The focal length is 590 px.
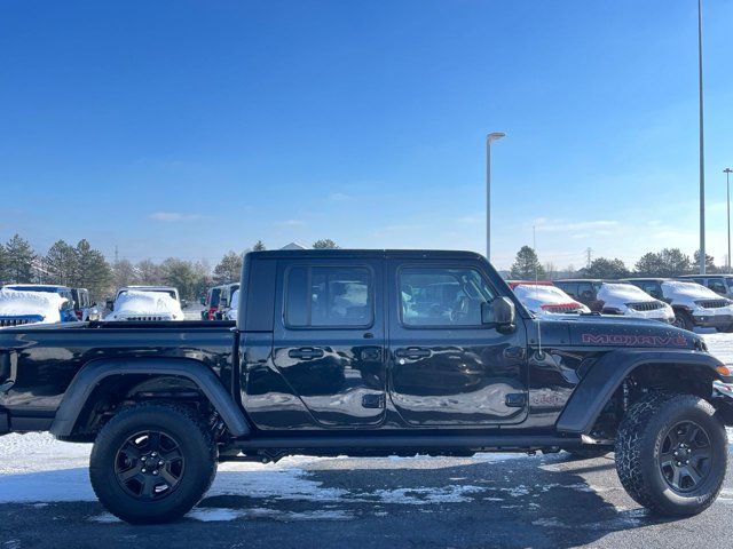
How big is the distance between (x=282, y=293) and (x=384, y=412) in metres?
1.19

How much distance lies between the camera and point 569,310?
51.5ft

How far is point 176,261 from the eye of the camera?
183ft

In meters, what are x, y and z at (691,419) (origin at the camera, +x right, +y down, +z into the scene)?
(2.47, 1.10, 4.50)

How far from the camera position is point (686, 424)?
4559mm

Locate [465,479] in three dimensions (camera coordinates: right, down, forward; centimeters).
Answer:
(92, 191, 549)

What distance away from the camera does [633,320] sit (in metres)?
4.93

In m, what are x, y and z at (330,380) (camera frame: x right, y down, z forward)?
(-0.27, 0.79, 4.39)

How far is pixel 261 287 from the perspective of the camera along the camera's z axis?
15.0 ft

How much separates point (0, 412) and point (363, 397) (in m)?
2.67

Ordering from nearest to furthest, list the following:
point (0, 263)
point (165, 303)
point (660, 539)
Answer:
point (660, 539) < point (165, 303) < point (0, 263)

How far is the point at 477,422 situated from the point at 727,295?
22.4m

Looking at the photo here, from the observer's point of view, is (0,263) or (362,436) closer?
(362,436)

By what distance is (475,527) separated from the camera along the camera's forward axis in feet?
14.1

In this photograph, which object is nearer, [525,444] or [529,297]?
[525,444]

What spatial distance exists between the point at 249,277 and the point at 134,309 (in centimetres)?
1053

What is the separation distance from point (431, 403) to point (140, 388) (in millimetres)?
2289

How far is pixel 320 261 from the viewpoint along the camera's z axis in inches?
183

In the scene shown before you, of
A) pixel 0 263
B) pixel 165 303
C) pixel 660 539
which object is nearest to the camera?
pixel 660 539

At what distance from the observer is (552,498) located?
196 inches

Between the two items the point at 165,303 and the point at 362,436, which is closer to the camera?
the point at 362,436

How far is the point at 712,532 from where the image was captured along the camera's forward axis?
4.19 m

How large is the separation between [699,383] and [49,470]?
589 cm
